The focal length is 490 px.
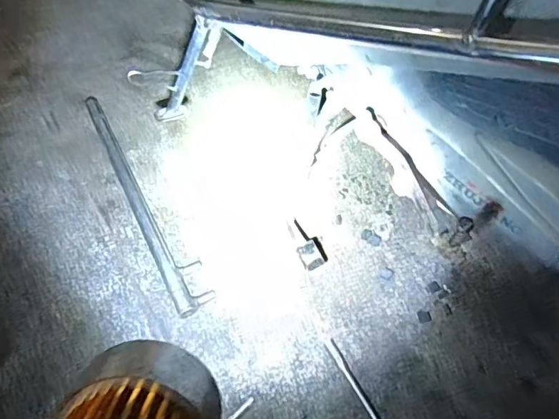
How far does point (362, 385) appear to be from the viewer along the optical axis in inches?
24.76

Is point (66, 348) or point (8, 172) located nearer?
point (66, 348)

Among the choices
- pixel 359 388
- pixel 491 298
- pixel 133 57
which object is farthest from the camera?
pixel 133 57

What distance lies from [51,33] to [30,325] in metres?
0.736

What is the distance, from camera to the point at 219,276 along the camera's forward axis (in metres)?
0.727

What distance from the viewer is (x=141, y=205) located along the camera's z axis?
79.6 cm

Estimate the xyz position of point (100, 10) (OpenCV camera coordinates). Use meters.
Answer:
(-0.423, -0.471, 1.163)

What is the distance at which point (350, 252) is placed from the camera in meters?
0.748

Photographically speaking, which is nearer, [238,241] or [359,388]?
[359,388]

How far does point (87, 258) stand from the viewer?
756mm

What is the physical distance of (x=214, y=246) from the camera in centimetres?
75.9

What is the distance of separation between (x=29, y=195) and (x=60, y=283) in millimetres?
197

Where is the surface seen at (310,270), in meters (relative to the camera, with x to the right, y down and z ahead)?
(0.047, 0.092, 0.723)

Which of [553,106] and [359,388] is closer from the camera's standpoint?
[553,106]

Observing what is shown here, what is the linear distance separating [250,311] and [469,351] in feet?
1.008

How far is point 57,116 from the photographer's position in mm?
954

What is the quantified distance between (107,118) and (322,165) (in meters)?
0.427

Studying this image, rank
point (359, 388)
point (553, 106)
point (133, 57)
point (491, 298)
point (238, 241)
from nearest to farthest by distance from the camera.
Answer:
point (553, 106) → point (359, 388) → point (491, 298) → point (238, 241) → point (133, 57)

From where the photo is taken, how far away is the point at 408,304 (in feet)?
2.282

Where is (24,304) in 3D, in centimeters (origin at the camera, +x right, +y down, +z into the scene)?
(-36.3, 13.5, 70.5)

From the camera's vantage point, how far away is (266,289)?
71.3 cm

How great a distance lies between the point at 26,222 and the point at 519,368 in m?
0.770

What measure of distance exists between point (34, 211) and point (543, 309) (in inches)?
31.43
